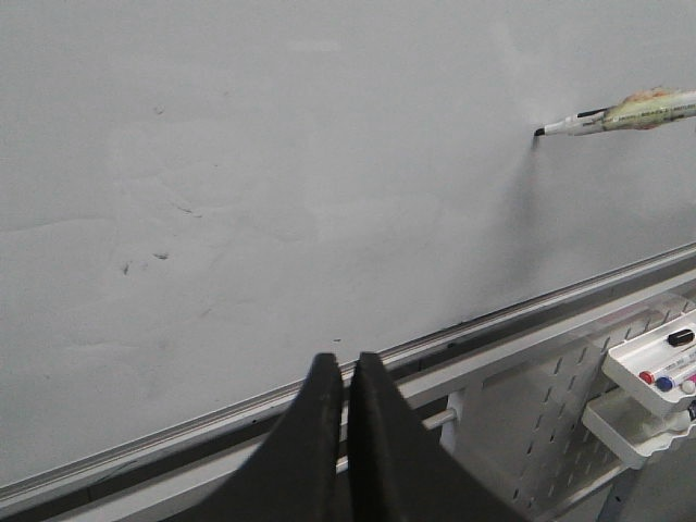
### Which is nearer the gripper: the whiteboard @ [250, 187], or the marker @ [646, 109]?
The whiteboard

